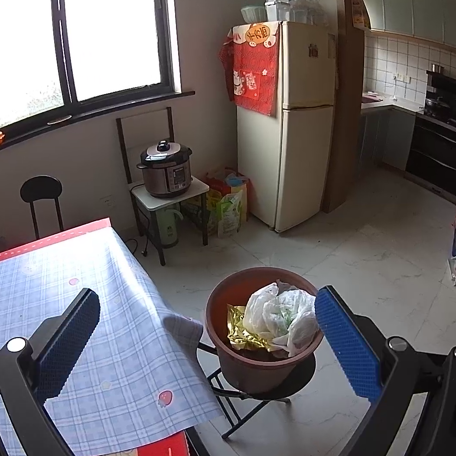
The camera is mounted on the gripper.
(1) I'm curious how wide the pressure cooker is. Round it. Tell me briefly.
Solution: Best guess: 28 centimeters.
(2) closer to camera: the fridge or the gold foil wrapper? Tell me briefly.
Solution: The gold foil wrapper is closer.
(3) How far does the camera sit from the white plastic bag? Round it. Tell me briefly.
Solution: About 50 centimeters.
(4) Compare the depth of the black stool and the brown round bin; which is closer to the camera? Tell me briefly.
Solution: The brown round bin.
